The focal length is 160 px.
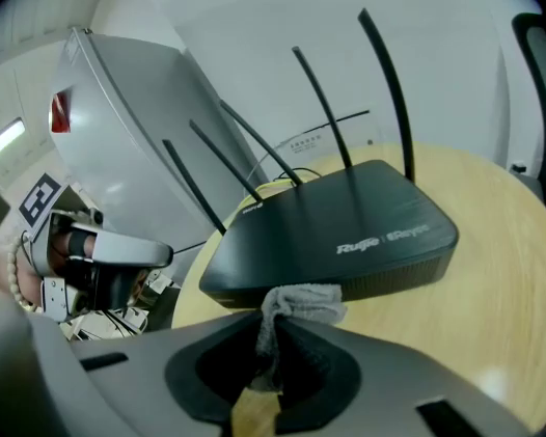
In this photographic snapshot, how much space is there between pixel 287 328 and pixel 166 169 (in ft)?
1.500

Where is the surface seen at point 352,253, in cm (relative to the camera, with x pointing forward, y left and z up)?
(10.7, -5.9, -2.5)

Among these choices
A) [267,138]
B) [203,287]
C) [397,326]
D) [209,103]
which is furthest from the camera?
[209,103]

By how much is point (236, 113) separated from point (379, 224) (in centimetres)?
24.6

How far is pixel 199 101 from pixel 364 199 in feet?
2.638

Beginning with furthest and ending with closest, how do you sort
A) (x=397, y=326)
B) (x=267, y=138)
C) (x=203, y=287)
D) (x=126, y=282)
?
(x=267, y=138), (x=203, y=287), (x=126, y=282), (x=397, y=326)

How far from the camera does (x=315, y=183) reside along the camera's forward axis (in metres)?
0.229

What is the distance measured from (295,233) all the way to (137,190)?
48.5cm

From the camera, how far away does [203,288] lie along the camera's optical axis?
15.9 centimetres

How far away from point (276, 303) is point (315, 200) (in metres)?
0.130

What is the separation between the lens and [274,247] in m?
0.157

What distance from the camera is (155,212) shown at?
1.373 feet

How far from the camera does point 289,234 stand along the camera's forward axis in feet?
0.536

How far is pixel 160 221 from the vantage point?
0.439m

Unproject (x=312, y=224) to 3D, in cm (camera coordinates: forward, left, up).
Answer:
(15.6, -4.0, -0.6)

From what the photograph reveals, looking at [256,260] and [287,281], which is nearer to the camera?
[287,281]

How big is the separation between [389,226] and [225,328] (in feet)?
0.437

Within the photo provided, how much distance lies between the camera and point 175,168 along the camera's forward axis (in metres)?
0.403

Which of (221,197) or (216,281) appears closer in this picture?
(216,281)

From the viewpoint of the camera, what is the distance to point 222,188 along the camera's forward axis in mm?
584

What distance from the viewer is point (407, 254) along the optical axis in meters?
0.083

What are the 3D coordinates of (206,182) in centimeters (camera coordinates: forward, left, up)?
(50.9, 22.8, 12.7)

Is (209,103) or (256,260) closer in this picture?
(256,260)
